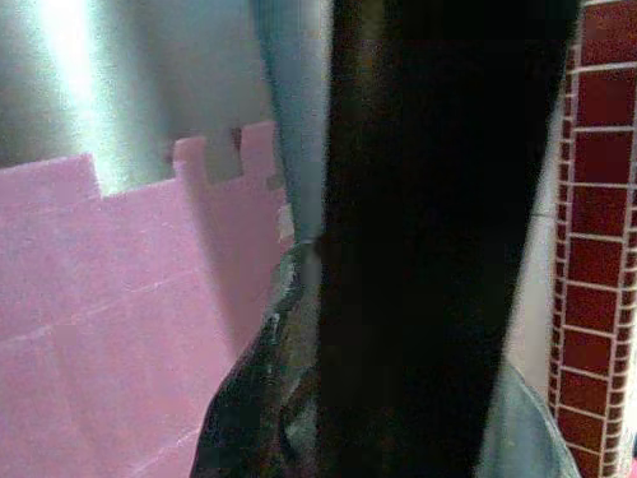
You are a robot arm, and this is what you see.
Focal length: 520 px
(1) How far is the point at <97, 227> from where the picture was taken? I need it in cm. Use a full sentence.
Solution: Seen from the camera, the point at <97, 227> lies at a depth of 41.9 cm.
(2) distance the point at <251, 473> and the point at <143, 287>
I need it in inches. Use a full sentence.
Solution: Between the point at <251, 473> and the point at <143, 287>, the distance is 16.6 in.
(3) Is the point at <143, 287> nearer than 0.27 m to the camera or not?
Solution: no
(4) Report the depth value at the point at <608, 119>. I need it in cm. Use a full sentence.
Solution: The point at <608, 119> is at a depth of 44.3 cm.
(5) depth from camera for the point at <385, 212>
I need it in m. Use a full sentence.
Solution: The estimated depth of the point at <385, 212> from the camera is 0.053 m.
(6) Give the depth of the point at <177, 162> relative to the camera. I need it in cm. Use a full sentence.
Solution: Looking through the camera, the point at <177, 162> is about 47.3 cm away.
